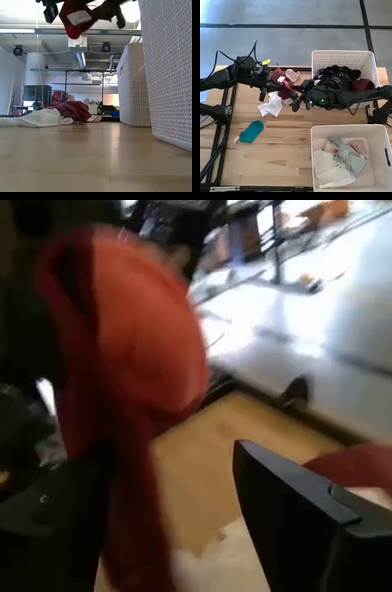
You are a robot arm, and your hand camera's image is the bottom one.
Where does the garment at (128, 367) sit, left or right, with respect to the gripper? left
